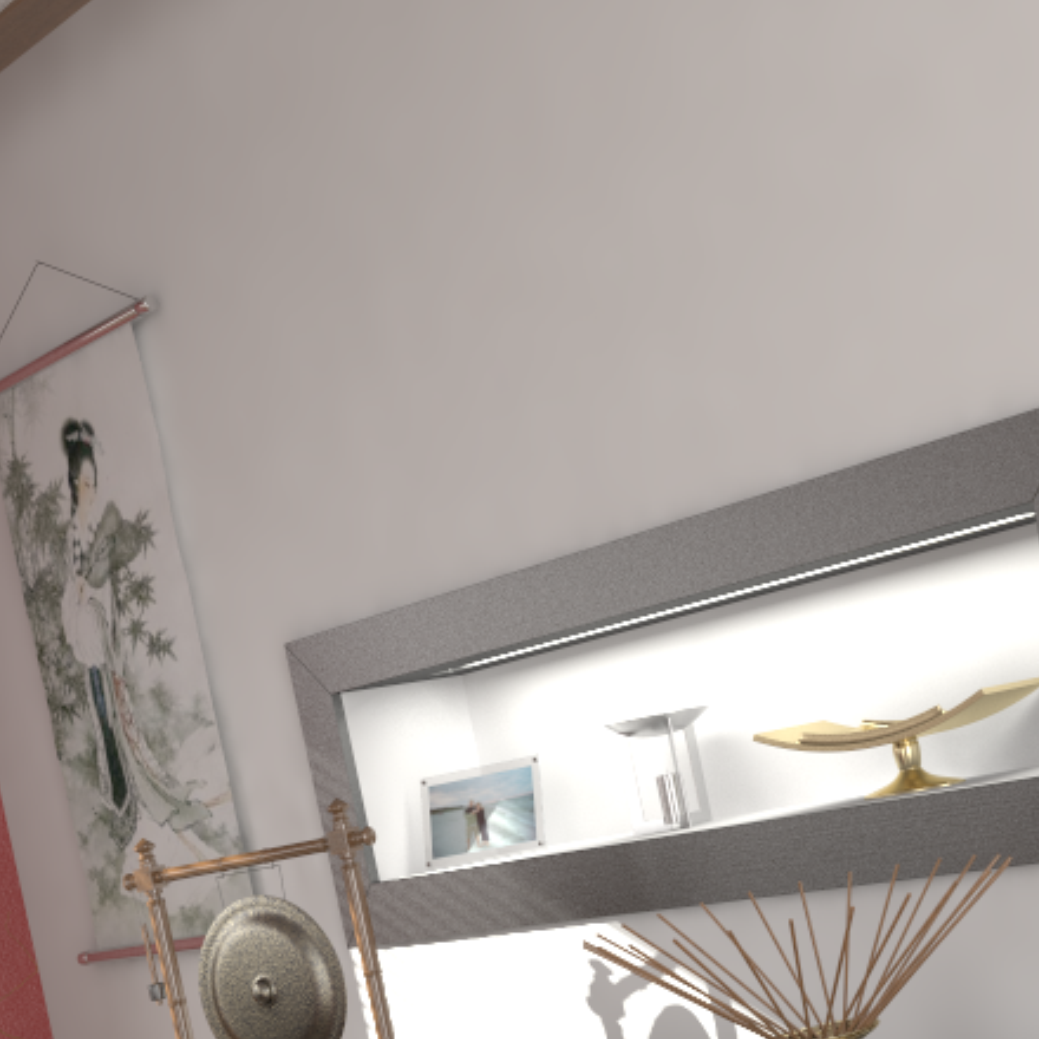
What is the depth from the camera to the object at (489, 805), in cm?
334.6
